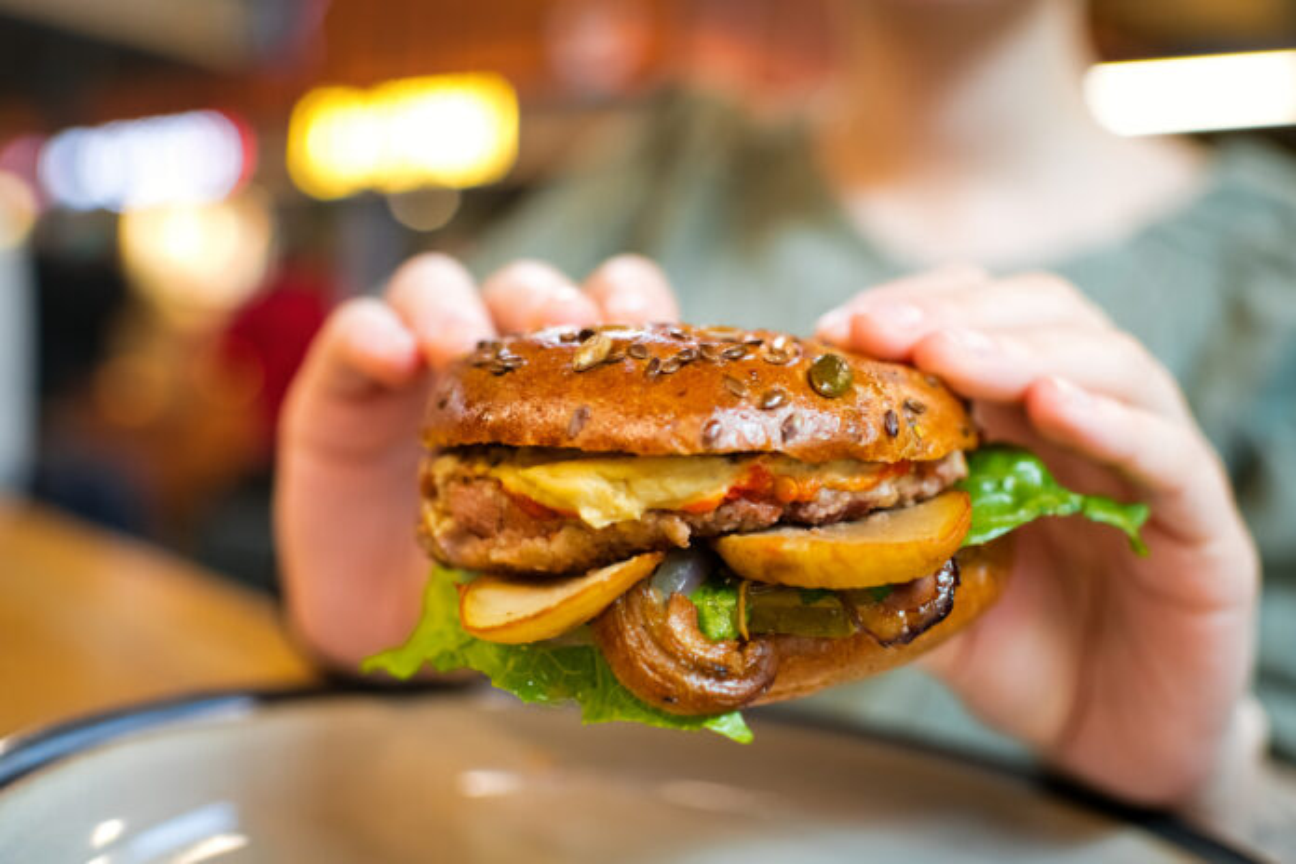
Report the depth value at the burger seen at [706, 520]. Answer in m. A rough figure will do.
Maybe 0.26 m.
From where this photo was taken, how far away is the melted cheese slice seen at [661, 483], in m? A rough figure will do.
About 0.26 m.
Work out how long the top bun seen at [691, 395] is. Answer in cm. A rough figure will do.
Maybe 10 cm.
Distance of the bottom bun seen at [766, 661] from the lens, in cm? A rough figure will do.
Somewhere near 26 cm.
